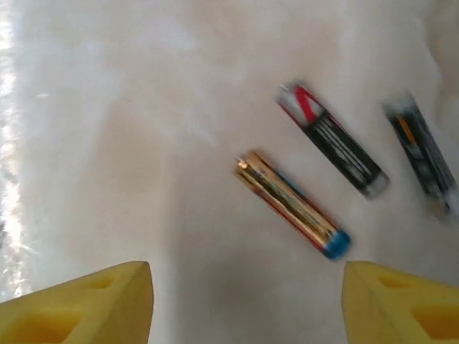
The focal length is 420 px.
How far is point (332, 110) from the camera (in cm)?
13.5
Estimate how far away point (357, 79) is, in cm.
13.6
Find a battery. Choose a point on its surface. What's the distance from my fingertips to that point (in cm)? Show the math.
Where the fingertips would meet: pixel (249, 283), depth ≈ 9.3 cm
Battery: pixel (257, 173), depth ≈ 13.0 cm
Ahead = object depth - fingertip depth = 13.0 - 9.3 = 3.7 cm
Right of the fingertips ≈ 0.3 cm
Down from the fingertips ≈ -2.0 cm
Total distance = √(ahead² + right² + down²) = √(3.7² + 0.3² + (-2.0)²) = 4.2 cm
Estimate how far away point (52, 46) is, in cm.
12.6
